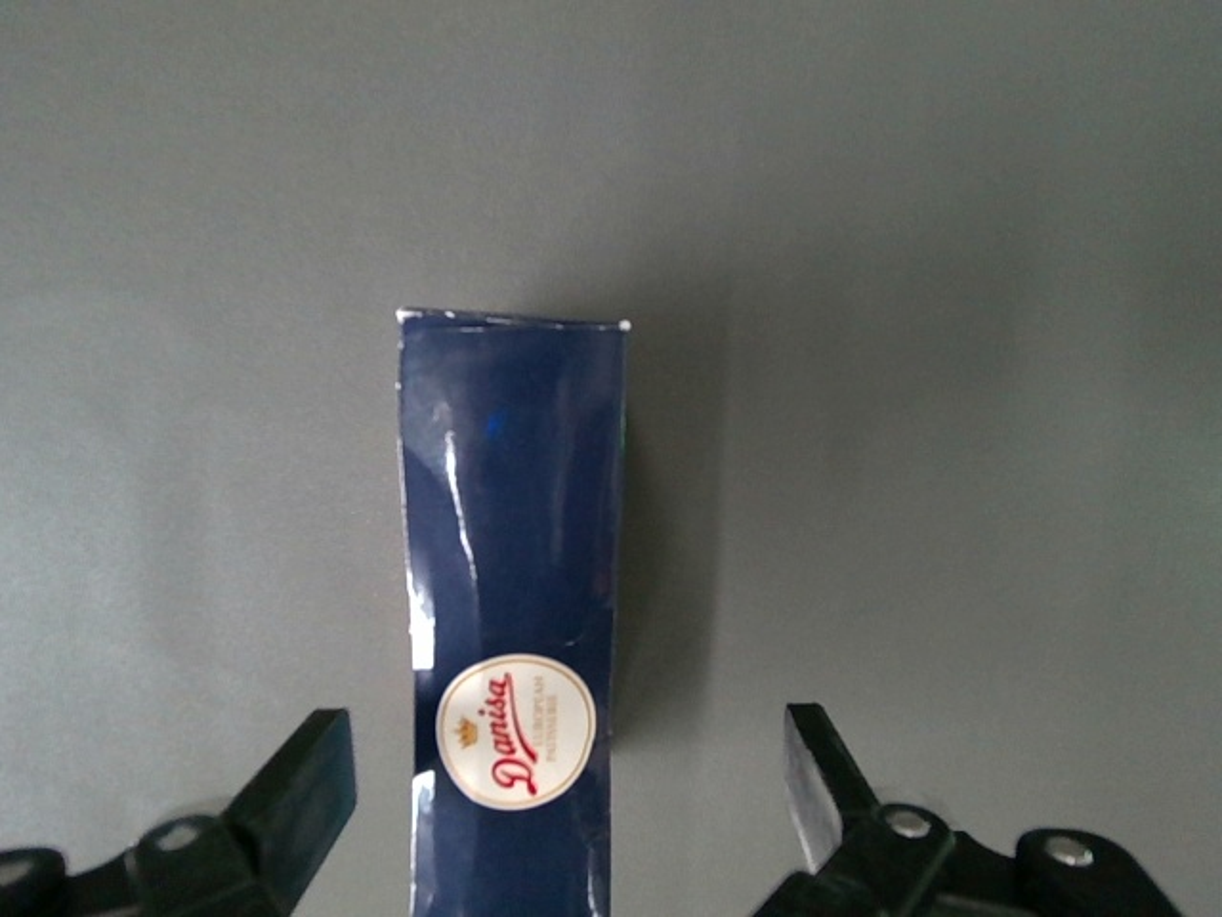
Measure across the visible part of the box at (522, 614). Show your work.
True size ~ 3.8 cm
Opposite edges: (409, 612), (613, 617)
Size in the image = sqrt((613 - 409)**2 + (617 - 612)**2) = 204 px
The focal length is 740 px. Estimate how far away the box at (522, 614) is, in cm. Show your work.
Depth = focal length * true size / size in the image = 740 * 3.8 / 204 = 13.8 cm
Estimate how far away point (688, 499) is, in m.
0.263
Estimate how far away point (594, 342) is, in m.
0.132
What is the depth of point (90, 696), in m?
0.260
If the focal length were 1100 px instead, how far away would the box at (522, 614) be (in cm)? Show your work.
Depth = focal length * true size / size in the image = 1100 * 3.8 / 204 = 20.5 cm
